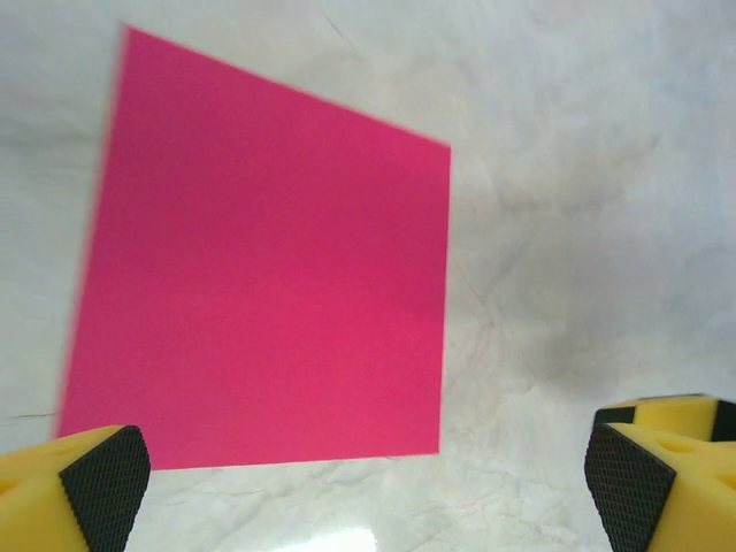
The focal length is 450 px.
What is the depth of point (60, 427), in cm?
17.2
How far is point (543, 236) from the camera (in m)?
0.329
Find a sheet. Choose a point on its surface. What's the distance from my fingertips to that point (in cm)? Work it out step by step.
Where the fingertips would meet: pixel (365, 448), depth ≈ 9.3 cm
Sheet: pixel (265, 265), depth ≈ 22.0 cm
Forward = object depth - fingertip depth = 22.0 - 9.3 = 12.7 cm
Right of the fingertips ≈ -4.8 cm
Down from the fingertips ≈ -4.1 cm
Straight-line distance = √(forward² + right² + down²) = √(12.7² + (-4.8)² + (-4.1)²) = 14.2 cm
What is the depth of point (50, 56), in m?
0.183
